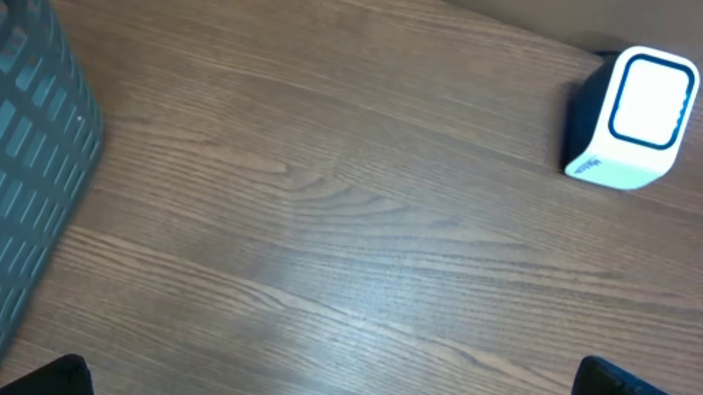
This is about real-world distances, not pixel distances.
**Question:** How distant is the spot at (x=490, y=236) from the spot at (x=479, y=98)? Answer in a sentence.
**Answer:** It comes to 15.7 cm.

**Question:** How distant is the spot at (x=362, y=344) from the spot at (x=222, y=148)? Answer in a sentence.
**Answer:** It comes to 23.9 cm.

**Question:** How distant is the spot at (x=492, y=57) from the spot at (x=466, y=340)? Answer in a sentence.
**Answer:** It comes to 31.9 cm.

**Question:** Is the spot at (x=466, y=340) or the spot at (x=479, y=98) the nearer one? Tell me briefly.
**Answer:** Closer: the spot at (x=466, y=340)

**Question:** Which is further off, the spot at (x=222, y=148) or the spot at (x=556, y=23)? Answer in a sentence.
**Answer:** That would be the spot at (x=556, y=23).

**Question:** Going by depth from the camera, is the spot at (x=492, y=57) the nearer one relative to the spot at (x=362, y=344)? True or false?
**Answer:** False

